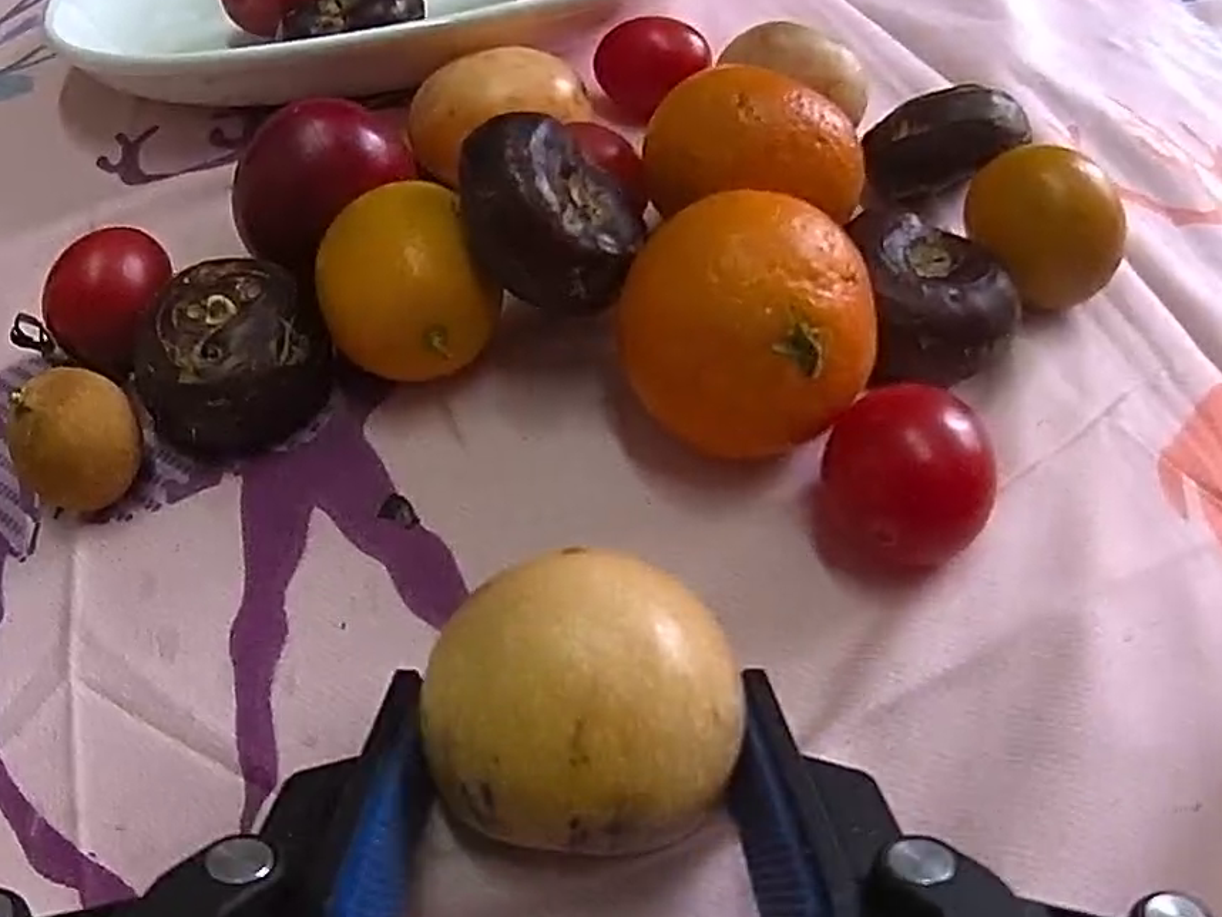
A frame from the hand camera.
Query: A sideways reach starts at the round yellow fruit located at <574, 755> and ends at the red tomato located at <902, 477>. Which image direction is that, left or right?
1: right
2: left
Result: 1
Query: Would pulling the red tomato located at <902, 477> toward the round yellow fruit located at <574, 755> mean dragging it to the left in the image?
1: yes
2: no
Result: 1
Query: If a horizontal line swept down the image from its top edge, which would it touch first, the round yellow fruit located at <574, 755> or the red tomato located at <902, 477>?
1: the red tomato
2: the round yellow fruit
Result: 1
